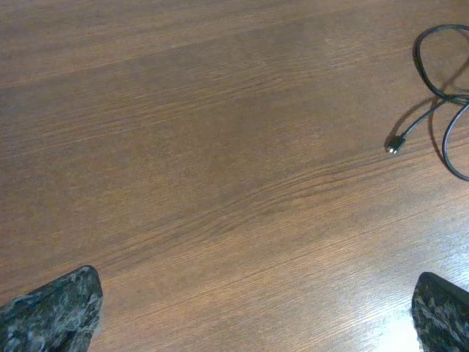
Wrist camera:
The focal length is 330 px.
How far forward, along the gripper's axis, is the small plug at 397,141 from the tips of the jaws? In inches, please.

~15 inches

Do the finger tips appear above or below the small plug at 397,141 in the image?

Below

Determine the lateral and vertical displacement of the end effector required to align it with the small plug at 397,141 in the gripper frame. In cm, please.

Right: 20 centimeters / down: 10 centimeters

